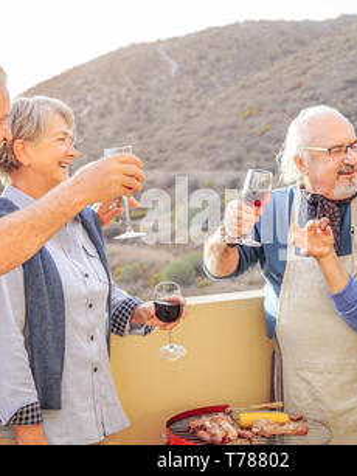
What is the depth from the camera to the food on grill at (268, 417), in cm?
268.8
